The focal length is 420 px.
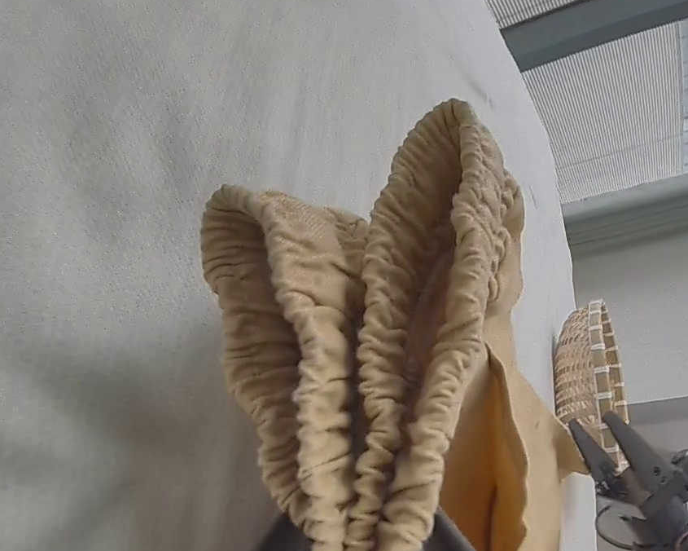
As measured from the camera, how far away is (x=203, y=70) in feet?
0.430

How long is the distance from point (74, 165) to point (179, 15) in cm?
7.0

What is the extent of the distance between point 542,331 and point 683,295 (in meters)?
1.614

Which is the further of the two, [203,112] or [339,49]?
[339,49]

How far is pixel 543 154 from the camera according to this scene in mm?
987

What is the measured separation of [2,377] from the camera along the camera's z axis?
0.072m

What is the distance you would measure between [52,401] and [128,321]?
0.089 ft

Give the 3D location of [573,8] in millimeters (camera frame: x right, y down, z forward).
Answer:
(707, -822, 1062)

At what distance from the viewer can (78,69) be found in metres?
0.094

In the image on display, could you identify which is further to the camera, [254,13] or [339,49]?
[339,49]

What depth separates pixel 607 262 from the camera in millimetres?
1790

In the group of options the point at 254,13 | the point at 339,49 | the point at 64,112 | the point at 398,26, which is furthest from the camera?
the point at 398,26

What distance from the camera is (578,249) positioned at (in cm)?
183.6

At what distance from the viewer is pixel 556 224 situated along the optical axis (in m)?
0.912

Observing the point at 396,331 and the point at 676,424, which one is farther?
the point at 676,424

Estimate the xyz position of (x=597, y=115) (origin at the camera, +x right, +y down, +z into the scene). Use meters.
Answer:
(0.912, -0.576, 1.319)

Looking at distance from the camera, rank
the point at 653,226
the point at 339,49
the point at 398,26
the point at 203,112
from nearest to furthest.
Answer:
the point at 203,112 → the point at 339,49 → the point at 398,26 → the point at 653,226

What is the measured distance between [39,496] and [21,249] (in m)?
0.054

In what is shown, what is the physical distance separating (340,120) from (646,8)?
52.53 inches

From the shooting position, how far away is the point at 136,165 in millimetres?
107

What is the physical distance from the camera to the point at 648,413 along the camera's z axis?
1.670 meters

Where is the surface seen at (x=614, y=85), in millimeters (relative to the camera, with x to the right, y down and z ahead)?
(917, -642, 1202)

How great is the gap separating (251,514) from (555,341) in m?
0.581
